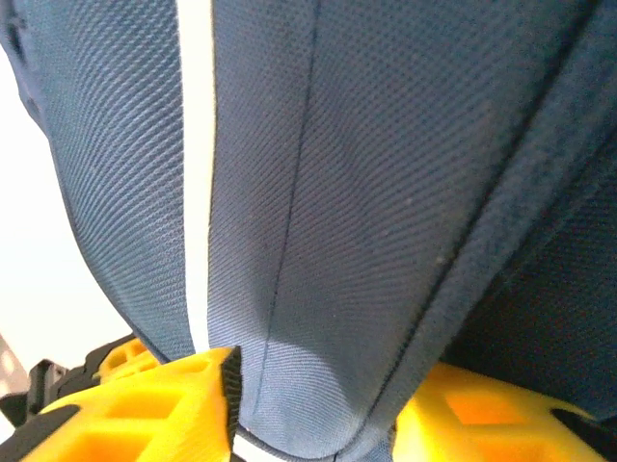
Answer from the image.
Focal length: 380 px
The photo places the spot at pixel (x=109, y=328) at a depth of 23.3 inches.
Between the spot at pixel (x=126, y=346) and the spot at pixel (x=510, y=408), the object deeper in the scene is the spot at pixel (x=126, y=346).
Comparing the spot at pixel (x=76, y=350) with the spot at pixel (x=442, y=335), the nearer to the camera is the spot at pixel (x=442, y=335).
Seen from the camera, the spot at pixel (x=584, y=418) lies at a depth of 2.4 inches.
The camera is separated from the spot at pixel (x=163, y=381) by 2.8 inches.
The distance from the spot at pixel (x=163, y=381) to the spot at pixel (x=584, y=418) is 2.9 inches.
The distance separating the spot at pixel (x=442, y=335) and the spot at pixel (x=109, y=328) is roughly 25.2 inches.
